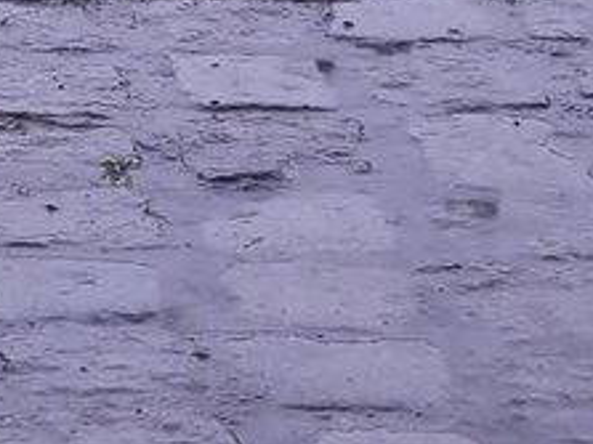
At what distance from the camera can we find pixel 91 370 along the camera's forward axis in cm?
344

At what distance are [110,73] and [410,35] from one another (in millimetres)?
642

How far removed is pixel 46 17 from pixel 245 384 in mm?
1463

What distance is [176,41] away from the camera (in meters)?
4.60

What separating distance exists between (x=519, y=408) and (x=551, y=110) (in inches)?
43.9

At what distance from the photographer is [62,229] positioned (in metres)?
3.85

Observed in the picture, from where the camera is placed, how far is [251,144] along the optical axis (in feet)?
13.8

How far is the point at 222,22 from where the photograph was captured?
4694mm

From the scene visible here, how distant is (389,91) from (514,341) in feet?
3.13

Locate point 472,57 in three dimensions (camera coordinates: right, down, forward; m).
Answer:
(0.34, -0.32, 4.64)

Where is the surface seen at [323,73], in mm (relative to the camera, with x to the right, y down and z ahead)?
(51, -285, 4520)

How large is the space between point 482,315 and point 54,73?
1.13 metres

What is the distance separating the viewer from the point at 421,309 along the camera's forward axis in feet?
12.2

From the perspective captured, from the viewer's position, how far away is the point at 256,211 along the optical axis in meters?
3.97

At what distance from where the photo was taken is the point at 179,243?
384 cm

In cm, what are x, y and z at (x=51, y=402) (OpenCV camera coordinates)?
(-35, 26, 334)

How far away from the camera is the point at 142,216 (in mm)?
3921

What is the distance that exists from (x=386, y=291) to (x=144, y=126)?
2.32 feet
